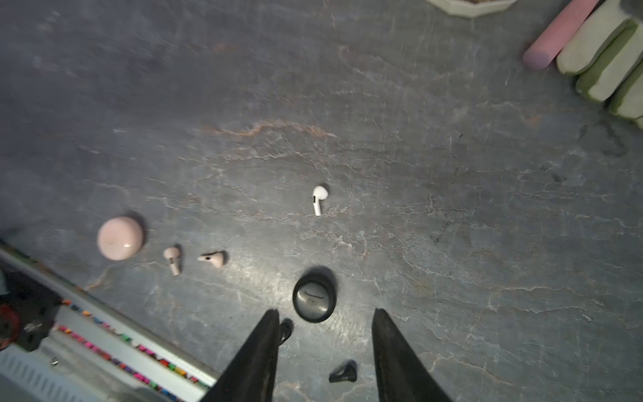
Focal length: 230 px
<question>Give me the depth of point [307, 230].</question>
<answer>27 centimeters</answer>
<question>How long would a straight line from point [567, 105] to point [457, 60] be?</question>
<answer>13 centimeters</answer>
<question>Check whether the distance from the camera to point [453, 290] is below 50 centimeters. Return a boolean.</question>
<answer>True</answer>
